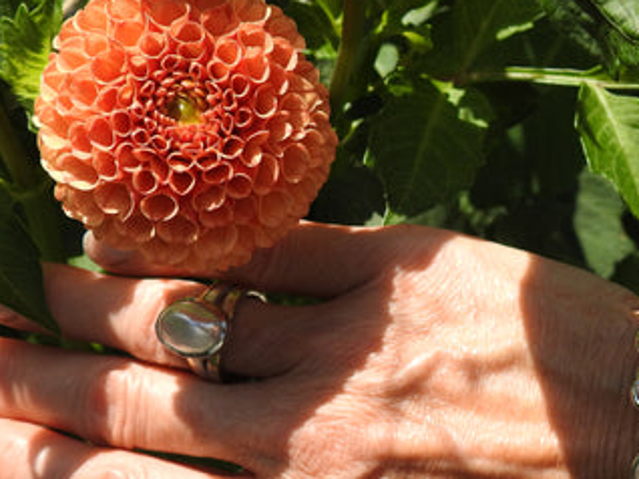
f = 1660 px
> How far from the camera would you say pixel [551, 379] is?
12.8 inches.
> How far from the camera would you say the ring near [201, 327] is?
12.6 inches.
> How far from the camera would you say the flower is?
11.4 inches.
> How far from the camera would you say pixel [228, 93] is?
11.2 inches.
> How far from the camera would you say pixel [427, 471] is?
12.7 inches.
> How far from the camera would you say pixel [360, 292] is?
12.8 inches.
